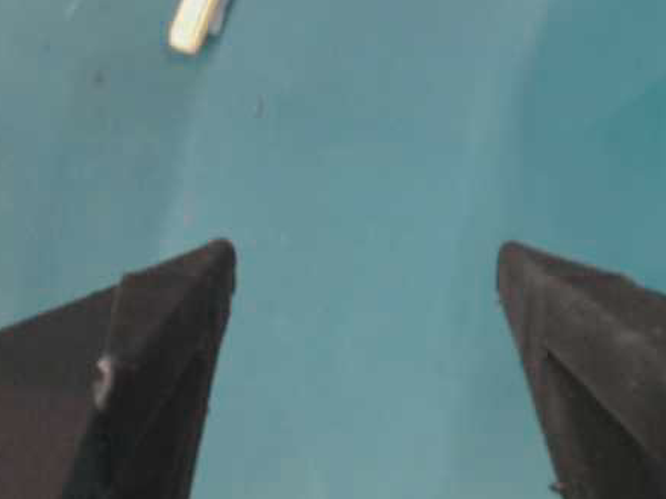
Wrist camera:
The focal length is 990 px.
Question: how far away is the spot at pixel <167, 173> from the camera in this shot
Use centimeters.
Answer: 24.5

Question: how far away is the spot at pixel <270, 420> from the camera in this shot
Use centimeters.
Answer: 24.6

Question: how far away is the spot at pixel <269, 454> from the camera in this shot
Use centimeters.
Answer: 24.6

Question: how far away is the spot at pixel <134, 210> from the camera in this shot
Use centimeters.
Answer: 24.5

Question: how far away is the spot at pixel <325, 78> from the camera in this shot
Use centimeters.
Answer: 24.9

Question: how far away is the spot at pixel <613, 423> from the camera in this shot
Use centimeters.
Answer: 12.2

